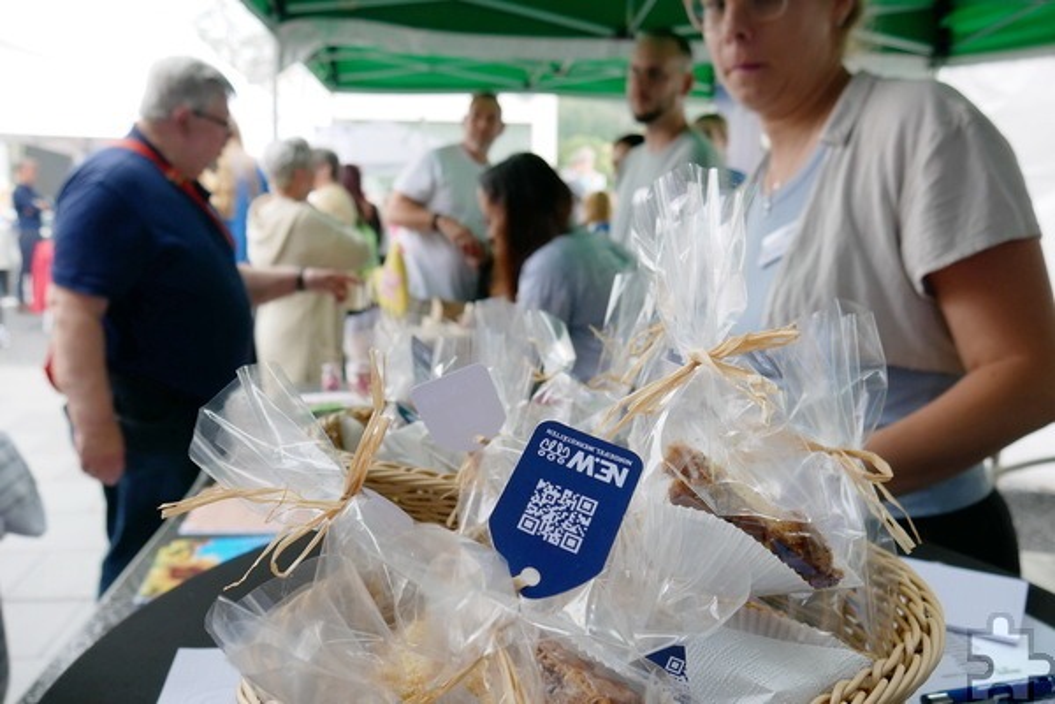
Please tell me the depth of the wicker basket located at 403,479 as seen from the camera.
about 842 millimeters
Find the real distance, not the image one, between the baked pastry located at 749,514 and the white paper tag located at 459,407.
about 174 millimeters
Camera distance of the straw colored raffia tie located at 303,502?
about 599 millimeters
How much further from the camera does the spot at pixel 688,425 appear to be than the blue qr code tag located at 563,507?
about 111 millimeters
